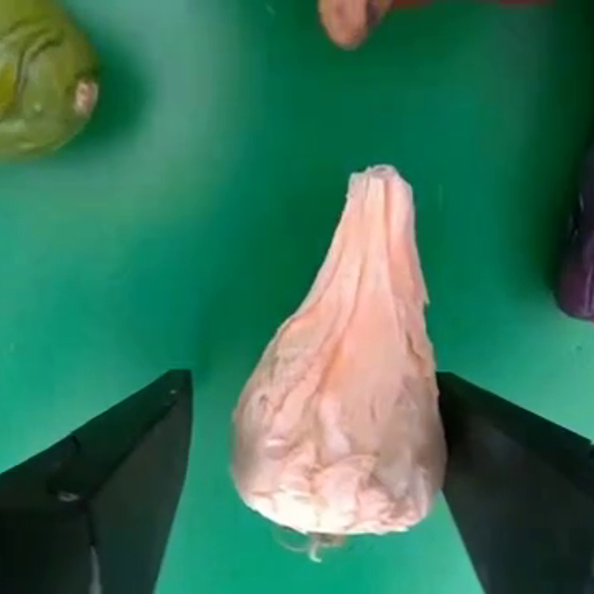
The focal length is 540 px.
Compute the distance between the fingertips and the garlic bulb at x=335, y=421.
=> 0.024 m
